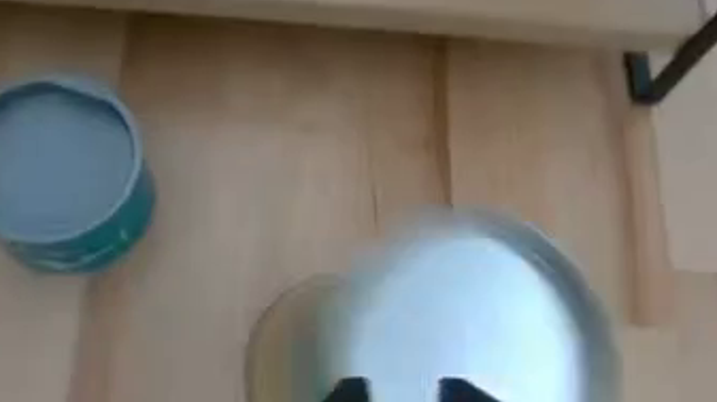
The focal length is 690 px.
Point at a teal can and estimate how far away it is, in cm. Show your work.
Pixel: (56, 188)
Edge pixels: (23, 81), (80, 271)
Apparent span = √((80 − 23)² + (271 − 81)²) = 198 px
True span ≈ 7.0 cm
Distance = focal length × true span ÷ apparent span = 690 × 7.0 ÷ 198 = 24.4 cm
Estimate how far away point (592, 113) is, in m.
0.304
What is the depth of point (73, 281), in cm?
25.6
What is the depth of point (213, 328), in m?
0.257
